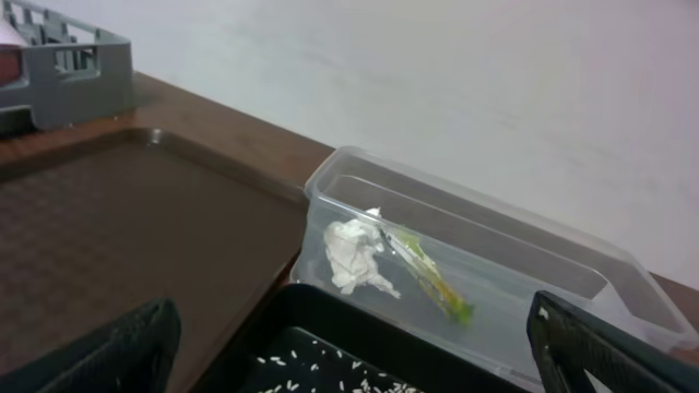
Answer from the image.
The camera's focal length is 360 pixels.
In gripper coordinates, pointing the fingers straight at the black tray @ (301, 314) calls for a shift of 3.7 cm left and 13.7 cm down.
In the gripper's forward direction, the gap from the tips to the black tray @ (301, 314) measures 14.9 cm.
